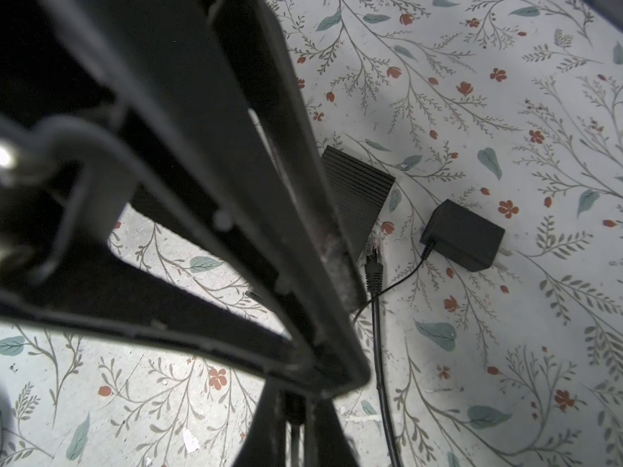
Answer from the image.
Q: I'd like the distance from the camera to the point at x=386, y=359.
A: 21.5 centimeters
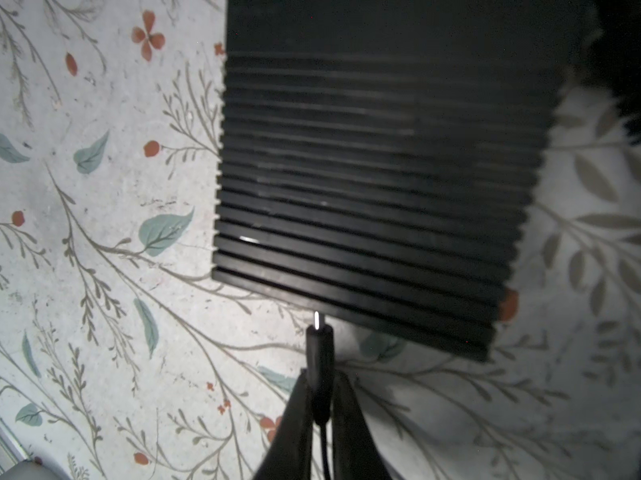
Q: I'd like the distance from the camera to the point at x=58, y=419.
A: 16.4 centimeters
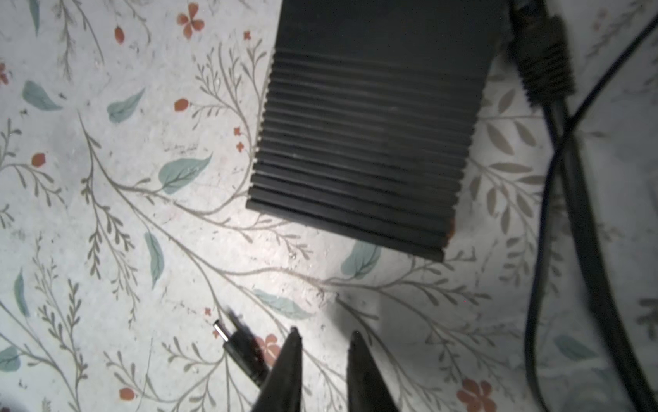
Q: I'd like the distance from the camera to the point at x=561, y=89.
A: 8.0 centimeters
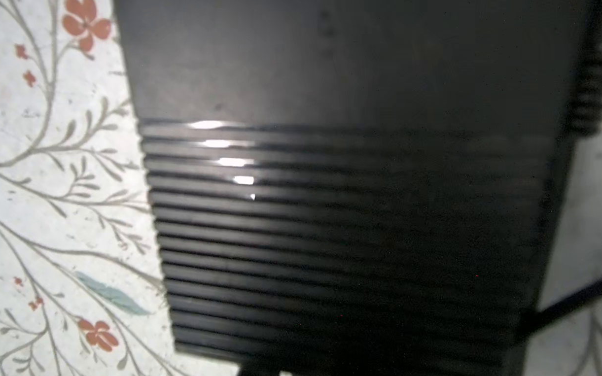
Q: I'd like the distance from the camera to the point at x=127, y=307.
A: 12.0 centimeters
